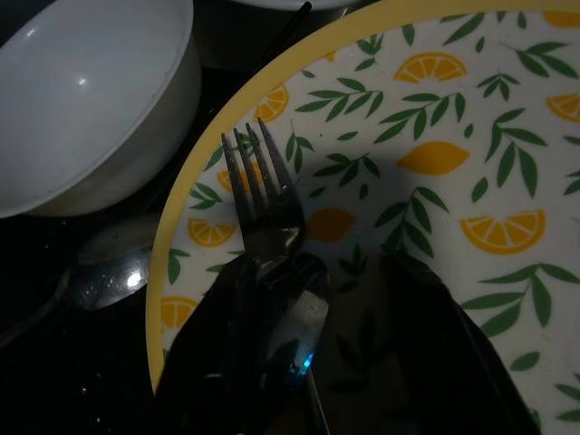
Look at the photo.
### The spoon at 113,273 or the surface at 28,27: which one is farther away from the camera?
(A) the surface at 28,27
(B) the spoon at 113,273
(A) the surface at 28,27

### How distant is the fork at 263,204 from the spoon at 113,273?
(A) 8 inches
(B) 4 inches
(C) 1 inch
(D) 2 inches
(B) 4 inches

### The surface at 333,192 closer than the surface at 248,116?
(A) No
(B) Yes
(B) Yes

### How much distance separates the camera from the fork at 263,204?
(A) 5 inches
(B) 7 inches
(A) 5 inches

### How far is it from the surface at 536,275 over to the surface at 28,27?
(A) 12 inches
(B) 18 inches
(A) 12 inches

